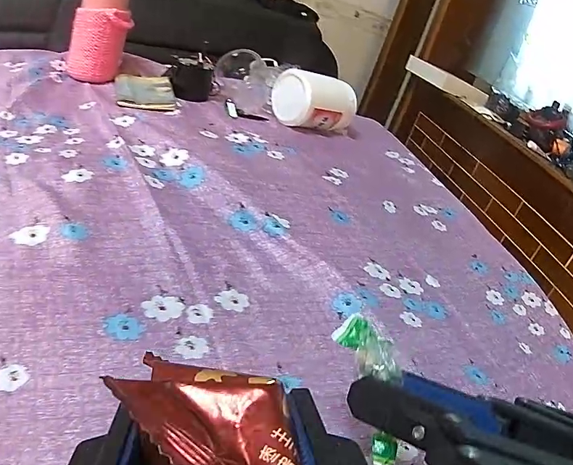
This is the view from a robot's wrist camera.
What distance separates the spot at pixel (252, 426) from the camera? I need it in centimeters.
Answer:
10.0
What distance separates the spot at pixel (222, 220) from the camera? I need it in centimeters.
Answer:
37.9
What distance separates the spot at pixel (504, 70) from the camera? I need it in centimeters.
Answer:
141.8
What distance separates the spot at pixel (442, 72) from the camera? I need it in centimeters.
Answer:
135.4
What distance separates the spot at pixel (208, 97) from the camera? I need it in centimeters.
Answer:
66.5
What distance separates the spot at pixel (490, 182) from the camera? I need it in centimeters.
Answer:
116.1
Measure the straight-line distance from the spot at pixel (29, 112) to the spot at pixel (442, 72). I need it in centimeters.
Answer:
128.4
What distance is the spot at pixel (29, 112) from the camera at? I need it in centimeters.
Answer:
44.0
